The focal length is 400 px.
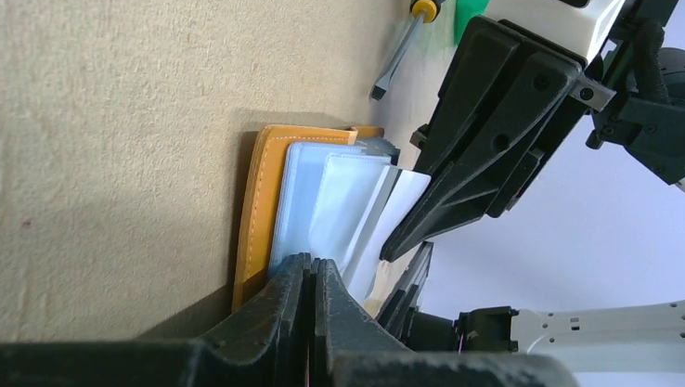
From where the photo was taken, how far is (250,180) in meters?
0.117

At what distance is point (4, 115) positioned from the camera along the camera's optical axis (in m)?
0.058

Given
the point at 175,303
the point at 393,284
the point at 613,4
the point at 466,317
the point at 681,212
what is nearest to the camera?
the point at 175,303

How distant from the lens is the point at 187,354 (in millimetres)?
34

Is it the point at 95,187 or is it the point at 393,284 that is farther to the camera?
the point at 393,284

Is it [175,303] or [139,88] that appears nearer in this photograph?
[139,88]

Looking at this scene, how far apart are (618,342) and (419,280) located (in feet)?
1.050

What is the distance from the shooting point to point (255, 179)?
0.116 m

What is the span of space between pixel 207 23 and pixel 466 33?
0.153m

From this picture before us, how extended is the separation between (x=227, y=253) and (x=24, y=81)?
7.3 cm

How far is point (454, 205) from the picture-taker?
0.240 metres

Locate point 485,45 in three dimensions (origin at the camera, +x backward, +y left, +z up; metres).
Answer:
(-0.198, -0.071, 0.073)

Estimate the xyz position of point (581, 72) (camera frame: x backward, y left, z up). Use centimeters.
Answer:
(-19.3, -11.4, 5.8)

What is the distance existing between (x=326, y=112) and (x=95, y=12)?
113 millimetres

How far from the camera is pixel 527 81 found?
0.626ft

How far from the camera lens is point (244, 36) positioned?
0.359 feet

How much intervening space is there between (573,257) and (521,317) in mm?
306

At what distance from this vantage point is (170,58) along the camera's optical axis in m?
0.086

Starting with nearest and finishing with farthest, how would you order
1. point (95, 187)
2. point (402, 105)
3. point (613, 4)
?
point (95, 187) < point (613, 4) < point (402, 105)

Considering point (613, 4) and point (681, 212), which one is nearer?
point (613, 4)

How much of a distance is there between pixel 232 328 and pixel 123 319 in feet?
0.092

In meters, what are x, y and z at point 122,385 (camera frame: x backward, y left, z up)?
(-0.030, 0.017, -0.015)

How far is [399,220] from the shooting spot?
0.682 feet
